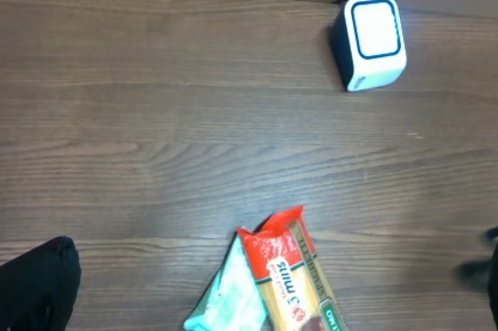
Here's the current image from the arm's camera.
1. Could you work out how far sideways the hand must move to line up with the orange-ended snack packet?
Right 1.5 cm.
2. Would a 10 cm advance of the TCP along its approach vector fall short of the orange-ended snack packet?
Yes.
